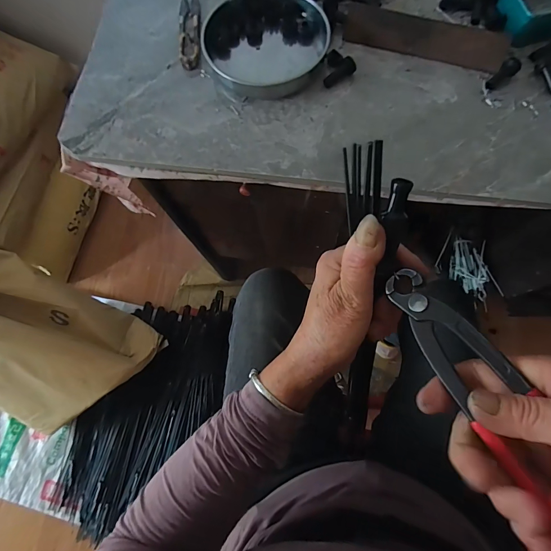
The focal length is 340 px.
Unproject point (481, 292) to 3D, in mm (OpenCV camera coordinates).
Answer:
(640, 53, 1017)

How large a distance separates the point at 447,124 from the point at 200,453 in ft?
1.332

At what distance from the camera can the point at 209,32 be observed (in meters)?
0.402

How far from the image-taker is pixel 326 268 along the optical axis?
0.814 feet

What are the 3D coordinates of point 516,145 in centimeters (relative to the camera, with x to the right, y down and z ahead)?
(26.2, -14.0, 35.6)

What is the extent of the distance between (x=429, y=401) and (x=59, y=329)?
94.6 cm

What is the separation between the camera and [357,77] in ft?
1.294

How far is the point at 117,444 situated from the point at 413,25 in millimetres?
1118

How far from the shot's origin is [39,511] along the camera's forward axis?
1049 millimetres

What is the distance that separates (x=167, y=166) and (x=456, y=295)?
1.781 ft

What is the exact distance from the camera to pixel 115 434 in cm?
97.5

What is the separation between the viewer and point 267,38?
1.424ft

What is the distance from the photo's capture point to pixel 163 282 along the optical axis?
1.183 metres

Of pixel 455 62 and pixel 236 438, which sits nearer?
pixel 236 438

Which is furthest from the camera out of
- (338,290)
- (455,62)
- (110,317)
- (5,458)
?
(5,458)

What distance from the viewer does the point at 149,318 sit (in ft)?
3.697

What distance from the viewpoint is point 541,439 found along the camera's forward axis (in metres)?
0.165

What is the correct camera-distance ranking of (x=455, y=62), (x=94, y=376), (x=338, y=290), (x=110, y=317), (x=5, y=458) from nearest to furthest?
(x=338, y=290) < (x=455, y=62) < (x=94, y=376) < (x=110, y=317) < (x=5, y=458)

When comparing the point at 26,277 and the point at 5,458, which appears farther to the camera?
the point at 5,458

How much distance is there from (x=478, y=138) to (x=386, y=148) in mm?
98

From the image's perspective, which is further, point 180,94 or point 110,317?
point 110,317

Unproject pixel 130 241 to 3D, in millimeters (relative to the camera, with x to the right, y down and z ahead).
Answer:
(-522, -122, 1264)

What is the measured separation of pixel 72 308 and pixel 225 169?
0.772m
